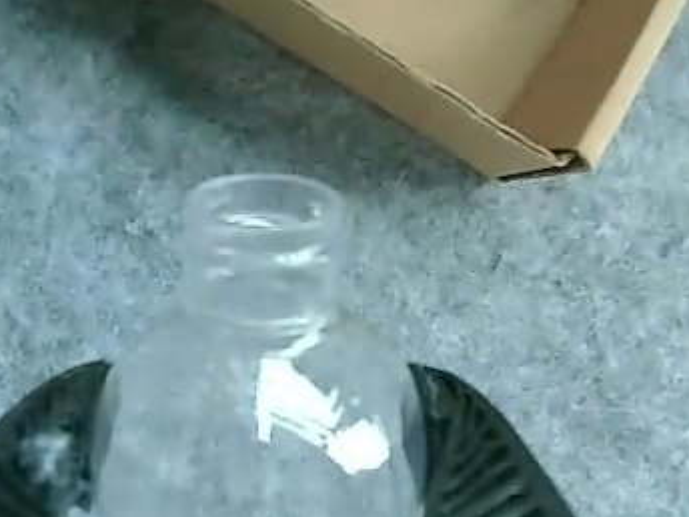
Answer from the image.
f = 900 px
depth at point (581, 255) ... 23.1 cm
depth at point (573, 23) ... 22.3 cm
depth at point (409, 321) ... 22.0 cm
depth at point (465, 371) ... 22.3 cm
